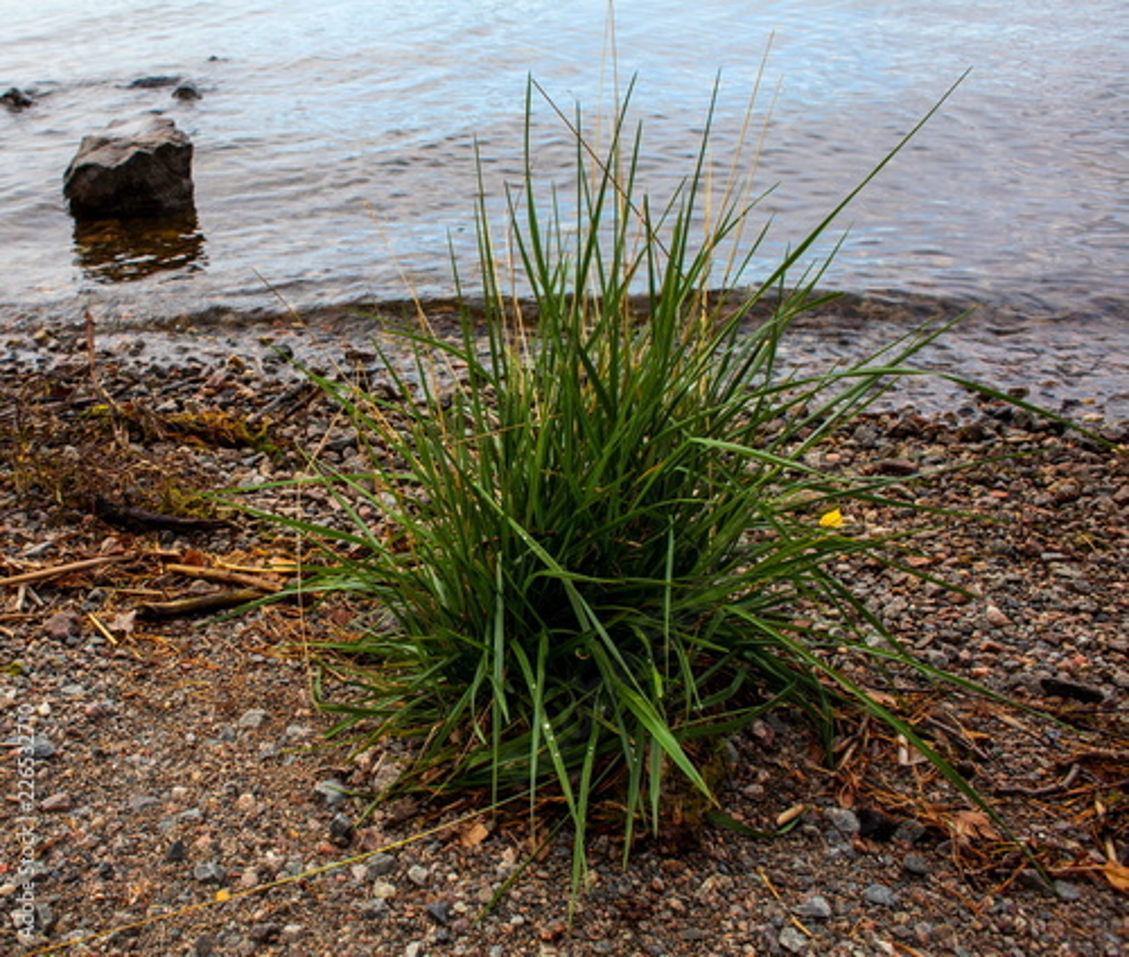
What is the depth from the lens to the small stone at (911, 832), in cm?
223.8
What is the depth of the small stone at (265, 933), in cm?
200.7
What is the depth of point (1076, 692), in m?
2.656
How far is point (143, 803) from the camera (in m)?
2.327
